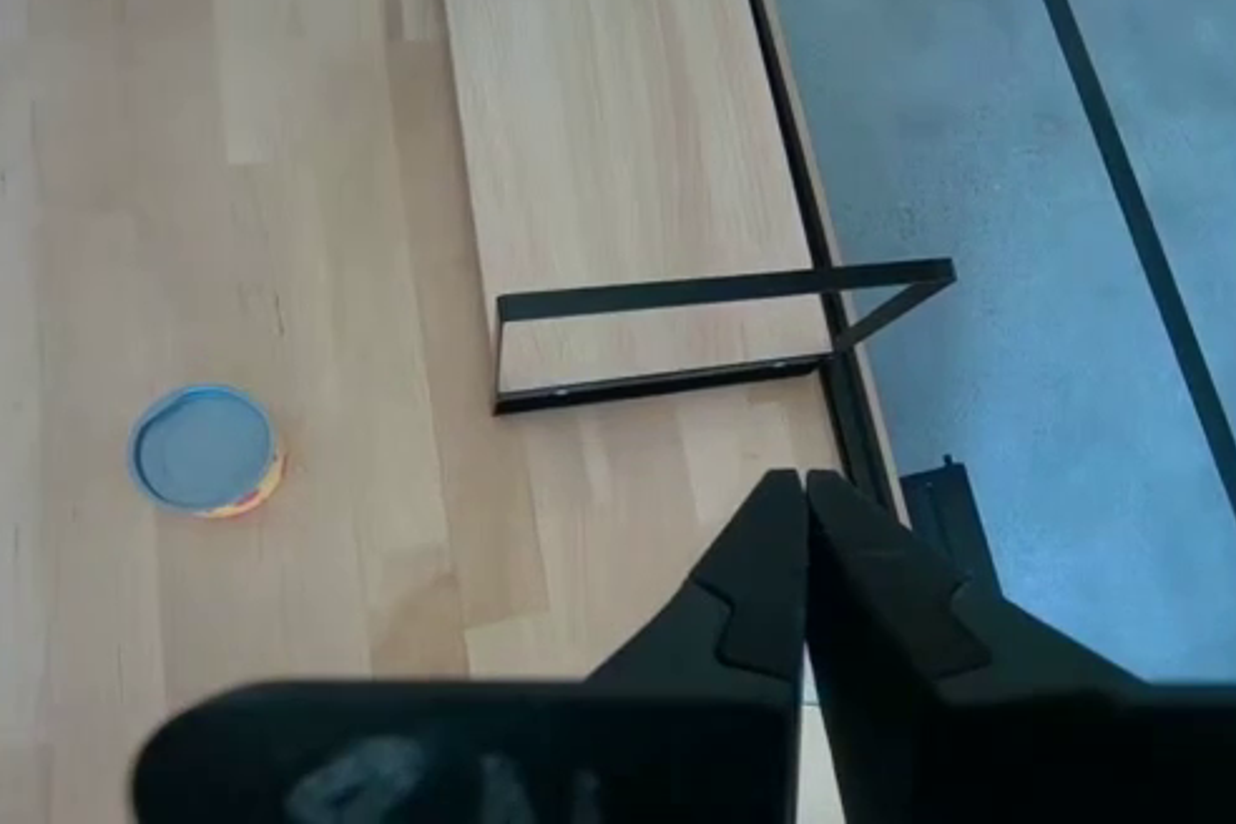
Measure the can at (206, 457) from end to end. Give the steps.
Actual span ≈ 6.5 cm
Edges: (206, 385), (206, 516)
Span in pixels = 516 - 385 = 131 px
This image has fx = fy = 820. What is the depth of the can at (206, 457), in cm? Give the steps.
Distance = focal length · actual span / span in pixels = 820 · 6.5 / 131 = 40.7 cm
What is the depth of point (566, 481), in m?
0.471
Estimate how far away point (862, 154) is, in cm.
166.0
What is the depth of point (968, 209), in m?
1.690
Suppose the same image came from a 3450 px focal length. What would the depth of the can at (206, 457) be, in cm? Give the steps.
Distance = focal length · actual span / span in pixels = 3450 · 6.5 / 131 = 171.2 cm
